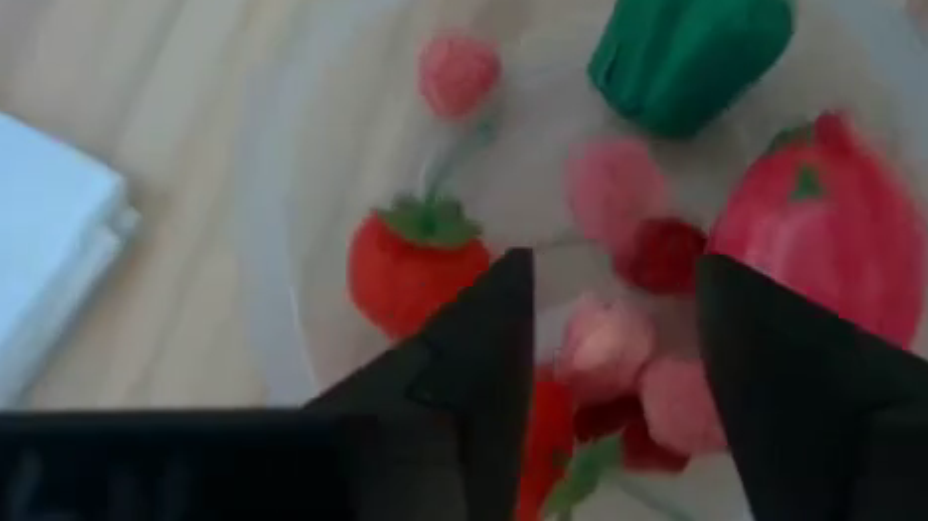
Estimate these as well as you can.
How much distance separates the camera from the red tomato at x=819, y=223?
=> The red tomato at x=819, y=223 sits about 13.4 cm away.
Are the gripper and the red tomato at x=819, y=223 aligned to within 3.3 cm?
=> no
